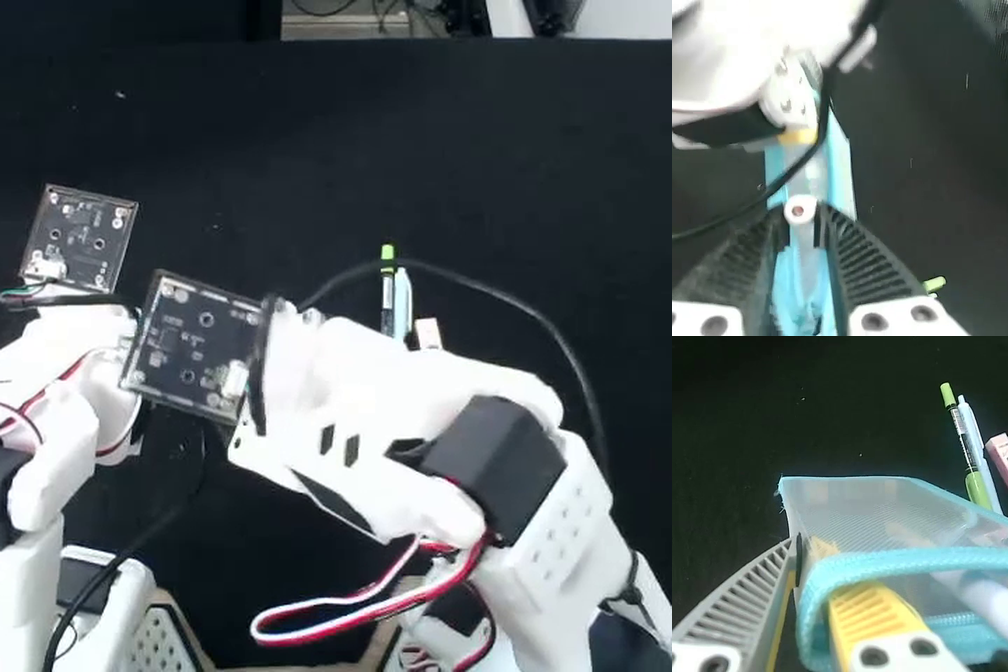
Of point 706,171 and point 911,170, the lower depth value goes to point 706,171.
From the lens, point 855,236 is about 10.8 centimeters away.
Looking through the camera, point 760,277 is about 8.9 centimeters away.
